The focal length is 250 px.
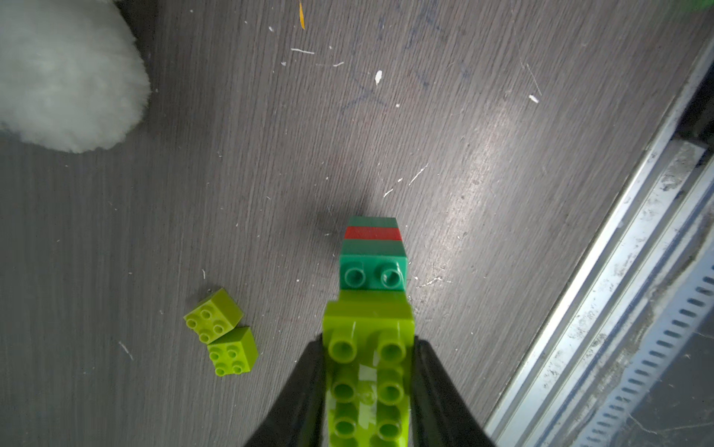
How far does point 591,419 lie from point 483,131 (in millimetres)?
307

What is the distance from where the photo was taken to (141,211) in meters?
0.210

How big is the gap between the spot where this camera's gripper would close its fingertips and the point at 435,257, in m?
0.138

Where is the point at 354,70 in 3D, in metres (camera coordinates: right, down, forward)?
(-0.007, -0.098, 0.180)

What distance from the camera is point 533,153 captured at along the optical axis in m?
0.194

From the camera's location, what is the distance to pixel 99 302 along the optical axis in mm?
234

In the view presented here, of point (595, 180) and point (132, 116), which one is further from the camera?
point (595, 180)

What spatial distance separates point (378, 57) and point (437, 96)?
0.050 metres

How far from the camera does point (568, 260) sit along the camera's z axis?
0.218 m

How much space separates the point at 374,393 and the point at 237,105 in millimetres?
195

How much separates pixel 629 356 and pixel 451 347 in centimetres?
17.0

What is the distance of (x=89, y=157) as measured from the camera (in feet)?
0.654

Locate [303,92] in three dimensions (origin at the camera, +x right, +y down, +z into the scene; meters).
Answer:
(-0.044, -0.085, 0.184)

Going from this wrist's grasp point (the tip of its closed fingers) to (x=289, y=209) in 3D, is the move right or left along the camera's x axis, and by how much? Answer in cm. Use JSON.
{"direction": "left", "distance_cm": 6.2}

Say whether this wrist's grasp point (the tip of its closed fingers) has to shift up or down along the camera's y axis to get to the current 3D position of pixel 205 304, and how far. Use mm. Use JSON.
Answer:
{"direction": "down", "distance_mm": 20}

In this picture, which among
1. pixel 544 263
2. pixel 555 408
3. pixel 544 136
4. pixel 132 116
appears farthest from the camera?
pixel 555 408

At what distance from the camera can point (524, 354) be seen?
0.244 meters

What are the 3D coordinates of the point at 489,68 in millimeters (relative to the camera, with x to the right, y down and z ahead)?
(90, -99, 179)

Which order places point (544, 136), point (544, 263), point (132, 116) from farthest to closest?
1. point (544, 263)
2. point (544, 136)
3. point (132, 116)

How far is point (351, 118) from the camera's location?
7.42 inches

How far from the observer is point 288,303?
231 millimetres

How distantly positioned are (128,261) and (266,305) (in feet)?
0.415

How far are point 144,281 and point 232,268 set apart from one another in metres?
0.084

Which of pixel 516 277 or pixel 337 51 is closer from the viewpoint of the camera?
pixel 337 51

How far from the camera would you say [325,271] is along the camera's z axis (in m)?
0.222

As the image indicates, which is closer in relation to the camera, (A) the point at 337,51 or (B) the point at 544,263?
(A) the point at 337,51

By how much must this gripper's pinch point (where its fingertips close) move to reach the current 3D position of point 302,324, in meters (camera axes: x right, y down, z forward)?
(-0.058, 0.046, 0.141)
